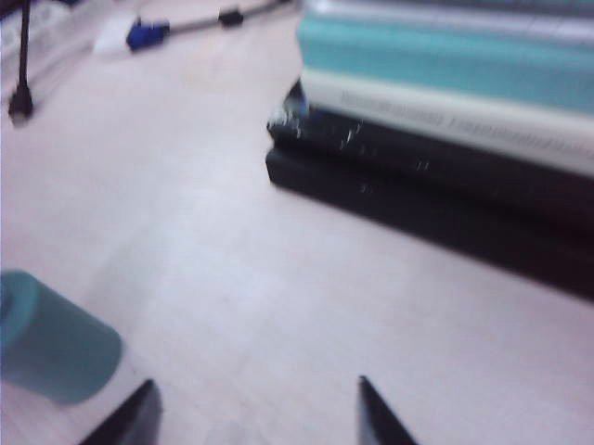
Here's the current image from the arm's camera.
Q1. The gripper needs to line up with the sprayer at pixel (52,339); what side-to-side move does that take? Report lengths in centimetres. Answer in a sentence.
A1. The horizontal offset in the image from the tool tip to the sprayer at pixel (52,339) is 10.8 cm left.

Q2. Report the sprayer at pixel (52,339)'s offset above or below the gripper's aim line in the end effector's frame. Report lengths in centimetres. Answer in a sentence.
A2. The up/down offset of the sprayer at pixel (52,339) from the tool axis, in gripper coordinates, is 6.7 cm down.

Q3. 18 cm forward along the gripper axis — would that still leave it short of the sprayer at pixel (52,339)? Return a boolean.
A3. False

